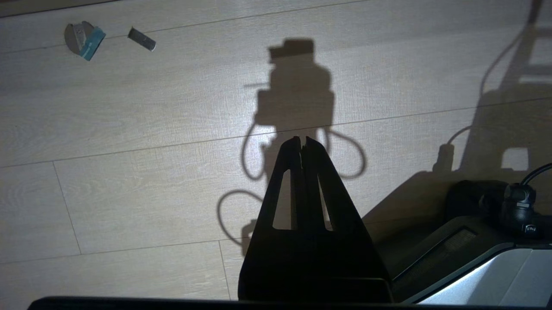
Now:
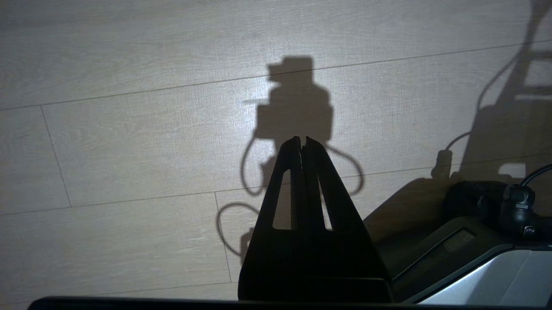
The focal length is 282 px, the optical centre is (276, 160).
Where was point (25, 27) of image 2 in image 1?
[39, 91]
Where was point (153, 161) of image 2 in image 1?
[159, 212]
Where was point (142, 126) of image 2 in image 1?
[149, 180]
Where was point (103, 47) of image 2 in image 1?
[111, 107]
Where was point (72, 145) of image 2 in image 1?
[82, 198]
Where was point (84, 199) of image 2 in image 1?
[93, 247]
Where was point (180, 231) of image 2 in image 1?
[185, 276]
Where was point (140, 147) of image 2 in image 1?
[147, 200]
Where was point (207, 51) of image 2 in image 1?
[210, 110]
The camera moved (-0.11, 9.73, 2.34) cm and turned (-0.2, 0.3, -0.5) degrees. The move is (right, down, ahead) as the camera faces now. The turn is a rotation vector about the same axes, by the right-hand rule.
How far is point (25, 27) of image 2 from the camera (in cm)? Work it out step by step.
Same point in image 1: (39, 91)
Lens distortion: small
With the camera's turn undone = (39, 91) rotated by (0.2, -0.3, 0.5) degrees = (37, 88)
Disparity in y = 88 - 27 = 61 px
Pixels from centre = 88 - 160 = -72 px
Depth = (focal length × move down - pixels from centre × move ahead) / disparity = (282 × 9.73 - (-72) × 2.34) / 61 = (2743.86 - (-168.48)) / 61 = 2912.34 / 61 = 47.7 cm
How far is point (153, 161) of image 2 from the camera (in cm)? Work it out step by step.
Same point in image 1: (159, 212)
Lens distortion: small
With the camera's turn undone = (159, 212) rotated by (0.2, -0.3, 0.5) degrees = (157, 210)
Disparity in y = 210 - 161 = 49 px
Pixels from centre = 210 - 160 = 50 px
Depth = (focal length × move down - pixels from centre × move ahead) / disparity = (282 × 9.73 - 50 × 2.34) / 49 = (2743.86 - 117) / 49 = 2626.86 / 49 = 53.6 cm
